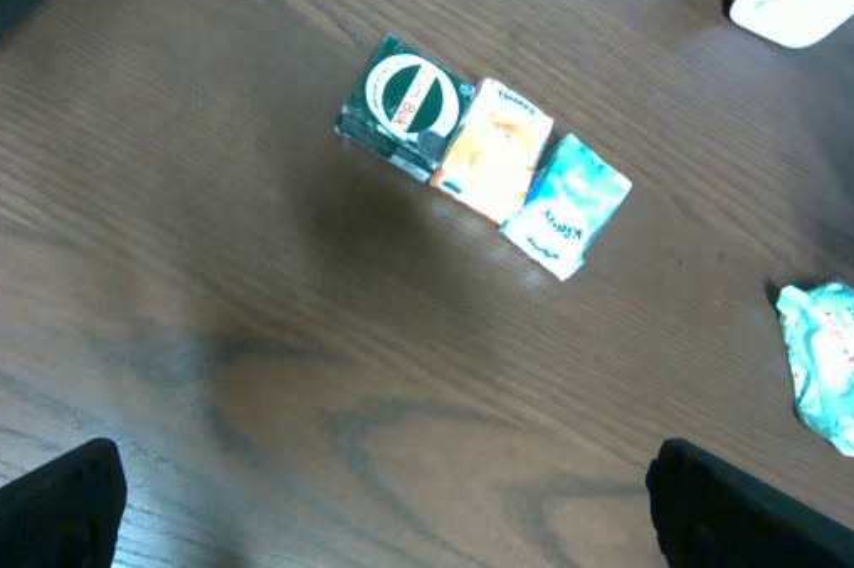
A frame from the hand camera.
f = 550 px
Would the gripper have to move left or right to meet the green packet at (x=405, y=105)? Right.
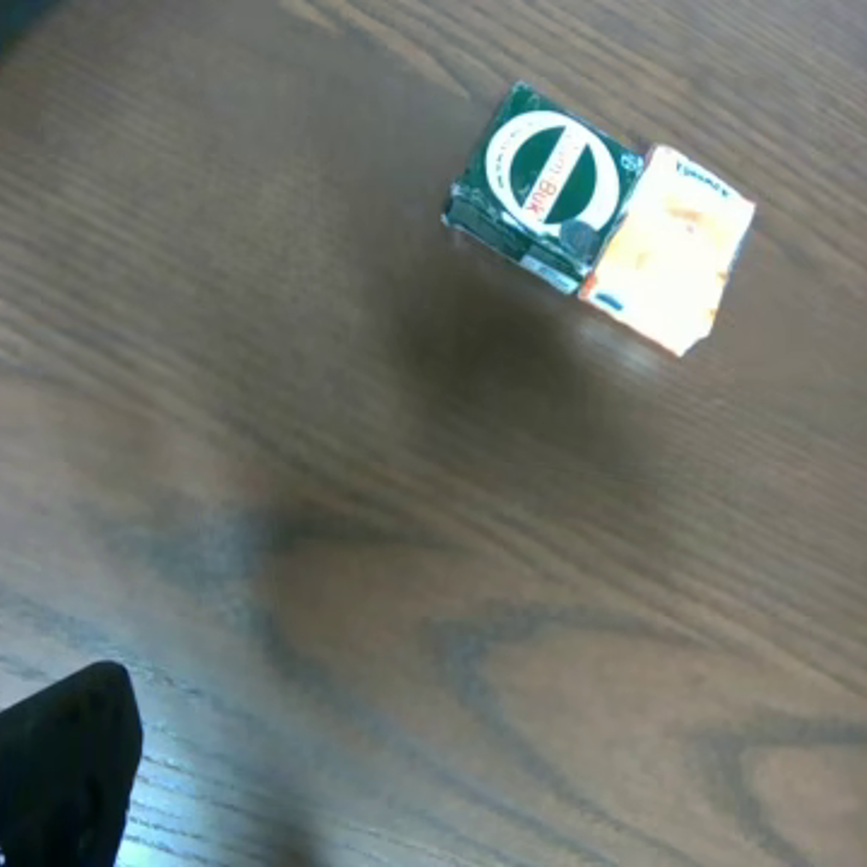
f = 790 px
Would the gripper have to move left or right to meet the green packet at (x=543, y=184)? Right.
